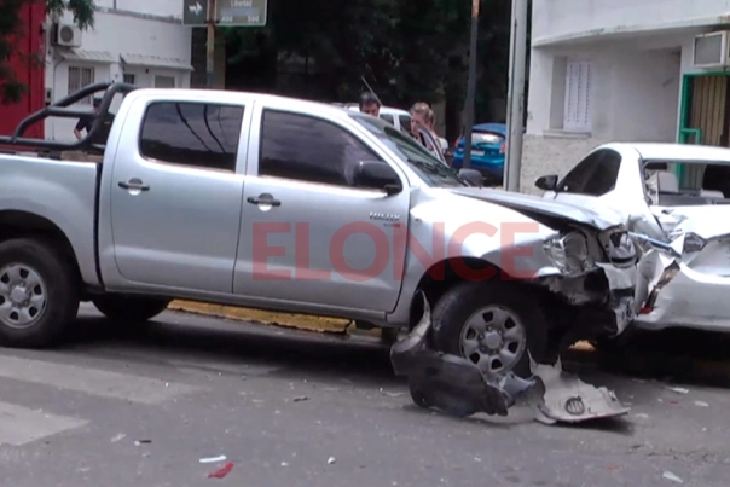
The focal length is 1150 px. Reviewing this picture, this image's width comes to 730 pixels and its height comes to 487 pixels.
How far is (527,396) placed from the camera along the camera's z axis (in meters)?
6.78

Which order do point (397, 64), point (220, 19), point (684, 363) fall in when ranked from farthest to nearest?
point (397, 64)
point (220, 19)
point (684, 363)

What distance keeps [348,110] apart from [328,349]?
1961mm

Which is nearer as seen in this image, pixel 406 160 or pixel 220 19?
pixel 406 160

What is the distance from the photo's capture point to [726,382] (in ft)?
26.9

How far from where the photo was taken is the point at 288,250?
7383 millimetres

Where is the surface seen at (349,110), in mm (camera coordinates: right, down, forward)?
(-103, -911, 7868)

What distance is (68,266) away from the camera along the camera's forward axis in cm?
795

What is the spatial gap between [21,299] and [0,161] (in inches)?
37.8

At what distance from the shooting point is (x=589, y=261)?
23.2 ft

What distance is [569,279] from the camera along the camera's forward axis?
22.7 feet

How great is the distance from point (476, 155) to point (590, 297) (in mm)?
20469

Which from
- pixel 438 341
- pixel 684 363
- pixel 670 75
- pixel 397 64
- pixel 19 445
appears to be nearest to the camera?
pixel 19 445

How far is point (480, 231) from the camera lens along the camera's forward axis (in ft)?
22.7

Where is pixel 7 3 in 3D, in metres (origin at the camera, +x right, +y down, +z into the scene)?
(-4.44, -2.99, 14.42)

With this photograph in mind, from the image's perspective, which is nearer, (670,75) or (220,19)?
(220,19)

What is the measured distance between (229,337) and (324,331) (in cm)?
81

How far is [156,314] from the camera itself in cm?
958

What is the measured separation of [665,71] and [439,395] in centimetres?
1023

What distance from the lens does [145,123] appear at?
7.85 meters

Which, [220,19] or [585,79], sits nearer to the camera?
[220,19]

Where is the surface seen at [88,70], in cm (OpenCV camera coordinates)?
(-556, -348, 2326)

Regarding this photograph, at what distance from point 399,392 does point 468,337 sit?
66 cm
